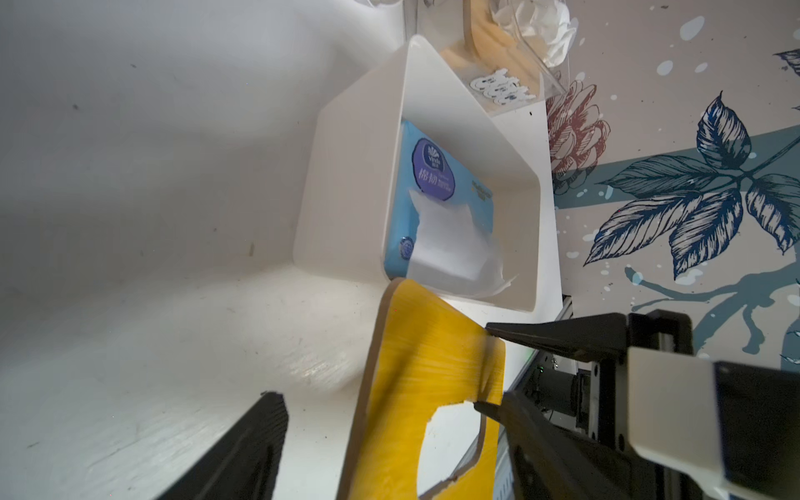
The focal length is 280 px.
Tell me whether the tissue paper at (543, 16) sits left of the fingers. no
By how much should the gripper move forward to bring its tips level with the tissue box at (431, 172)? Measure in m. 0.137 metres
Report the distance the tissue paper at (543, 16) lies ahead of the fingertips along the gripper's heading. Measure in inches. 8.8 inches
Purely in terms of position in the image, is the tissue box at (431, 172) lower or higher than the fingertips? higher
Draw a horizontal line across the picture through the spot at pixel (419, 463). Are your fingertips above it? yes
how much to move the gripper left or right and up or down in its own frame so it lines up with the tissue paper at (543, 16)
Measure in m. 0.122 metres to the right and 0.141 metres up
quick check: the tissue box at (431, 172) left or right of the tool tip right
